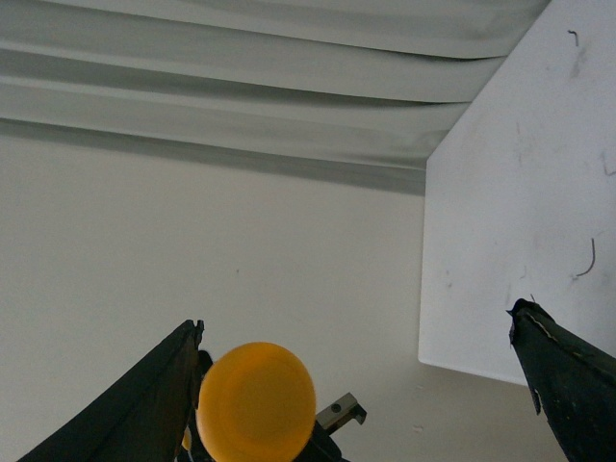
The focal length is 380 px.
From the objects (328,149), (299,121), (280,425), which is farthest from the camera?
(328,149)

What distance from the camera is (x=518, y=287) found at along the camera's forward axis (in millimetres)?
498

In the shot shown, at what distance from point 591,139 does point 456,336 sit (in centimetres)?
38.6

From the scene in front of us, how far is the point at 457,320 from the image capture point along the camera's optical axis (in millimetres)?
667

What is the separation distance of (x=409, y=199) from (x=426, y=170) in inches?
3.21

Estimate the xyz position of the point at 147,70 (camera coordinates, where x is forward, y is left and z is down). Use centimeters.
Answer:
(63.4, 26.9, -27.5)

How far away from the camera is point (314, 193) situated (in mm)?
911

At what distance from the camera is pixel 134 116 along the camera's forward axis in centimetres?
78.9

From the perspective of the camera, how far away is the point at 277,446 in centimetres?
10.8

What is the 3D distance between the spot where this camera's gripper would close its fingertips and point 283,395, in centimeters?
3.2

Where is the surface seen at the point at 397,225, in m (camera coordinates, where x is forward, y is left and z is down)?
(0.904, -0.209, -0.023)

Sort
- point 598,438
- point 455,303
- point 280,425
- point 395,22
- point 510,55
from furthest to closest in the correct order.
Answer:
point 455,303, point 510,55, point 395,22, point 280,425, point 598,438

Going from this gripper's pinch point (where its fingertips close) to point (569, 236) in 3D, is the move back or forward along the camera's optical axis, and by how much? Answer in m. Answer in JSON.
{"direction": "forward", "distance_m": 0.314}

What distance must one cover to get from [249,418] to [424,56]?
1.998ft

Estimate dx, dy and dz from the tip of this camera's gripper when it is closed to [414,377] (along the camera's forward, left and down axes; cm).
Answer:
(72.4, -21.9, 28.5)

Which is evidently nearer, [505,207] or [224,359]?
[224,359]

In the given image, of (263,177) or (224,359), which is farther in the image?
(263,177)

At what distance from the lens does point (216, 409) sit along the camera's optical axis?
0.354 ft

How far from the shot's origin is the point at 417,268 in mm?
883

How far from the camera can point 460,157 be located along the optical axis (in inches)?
28.67

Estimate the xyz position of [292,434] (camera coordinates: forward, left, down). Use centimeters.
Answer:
(11.0, 0.5, 5.8)

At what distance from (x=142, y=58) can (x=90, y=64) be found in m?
0.10

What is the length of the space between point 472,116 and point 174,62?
0.52 m

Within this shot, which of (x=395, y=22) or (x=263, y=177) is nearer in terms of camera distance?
(x=395, y=22)

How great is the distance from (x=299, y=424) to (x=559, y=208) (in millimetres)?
444

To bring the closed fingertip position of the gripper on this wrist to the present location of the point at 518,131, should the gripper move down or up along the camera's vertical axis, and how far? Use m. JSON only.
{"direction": "up", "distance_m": 0.170}

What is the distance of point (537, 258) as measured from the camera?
0.47 m
